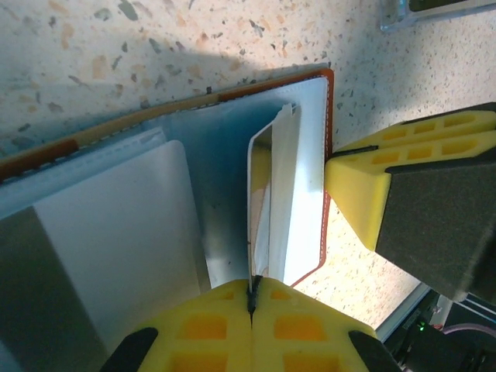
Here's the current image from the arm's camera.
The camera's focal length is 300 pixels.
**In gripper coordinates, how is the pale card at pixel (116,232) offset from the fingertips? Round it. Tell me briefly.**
About 3 centimetres to the left, 3 centimetres up and 0 centimetres back.

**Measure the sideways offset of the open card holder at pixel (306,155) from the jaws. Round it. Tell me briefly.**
Probably 2 centimetres to the right.

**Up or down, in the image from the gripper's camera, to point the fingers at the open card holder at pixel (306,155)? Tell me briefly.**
Up, toward the open card holder at pixel (306,155).

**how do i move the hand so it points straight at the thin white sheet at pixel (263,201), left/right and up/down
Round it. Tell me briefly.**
0 centimetres to the right and 3 centimetres up.

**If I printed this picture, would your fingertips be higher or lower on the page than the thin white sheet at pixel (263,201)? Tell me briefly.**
In the picture, the fingertips appear lower than the thin white sheet at pixel (263,201).

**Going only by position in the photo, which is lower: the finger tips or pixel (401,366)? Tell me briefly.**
In the photo, pixel (401,366) appears lower than the finger tips.

